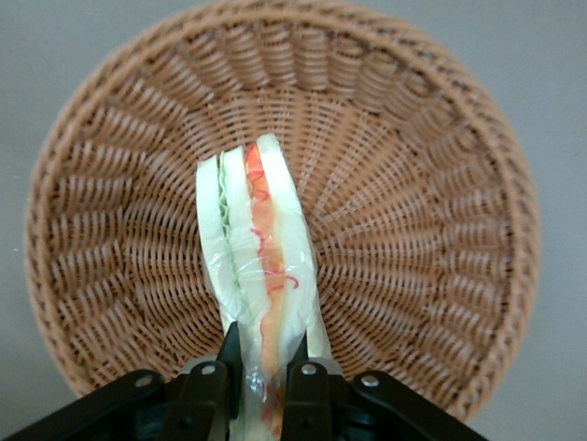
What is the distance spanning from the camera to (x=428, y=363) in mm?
235

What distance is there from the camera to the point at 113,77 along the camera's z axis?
0.632 ft

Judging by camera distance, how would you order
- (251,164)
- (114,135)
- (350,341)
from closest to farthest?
(251,164) → (114,135) → (350,341)

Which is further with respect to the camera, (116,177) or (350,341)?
(350,341)

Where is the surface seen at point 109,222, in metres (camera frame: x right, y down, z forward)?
(-0.121, 0.002, 0.239)

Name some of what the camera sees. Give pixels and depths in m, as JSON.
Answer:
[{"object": "sandwich", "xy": [261, 260], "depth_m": 0.156}, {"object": "basket", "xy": [443, 232], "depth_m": 0.240}]

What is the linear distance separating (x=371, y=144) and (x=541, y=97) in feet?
0.409

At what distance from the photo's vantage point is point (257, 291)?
15.1 cm

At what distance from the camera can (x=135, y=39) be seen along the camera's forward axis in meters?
0.189

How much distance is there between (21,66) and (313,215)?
22.0 cm

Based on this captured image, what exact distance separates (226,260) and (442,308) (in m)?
0.159

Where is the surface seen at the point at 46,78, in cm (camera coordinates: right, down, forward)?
(-16.8, -9.6, 24.7)

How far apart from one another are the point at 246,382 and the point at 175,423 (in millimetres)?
55

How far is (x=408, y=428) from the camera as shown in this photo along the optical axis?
0.089 m

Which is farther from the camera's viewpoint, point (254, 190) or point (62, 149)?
point (62, 149)

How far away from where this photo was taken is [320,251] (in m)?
0.243

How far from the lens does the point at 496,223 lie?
20.8 cm

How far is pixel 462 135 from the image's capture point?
201 mm
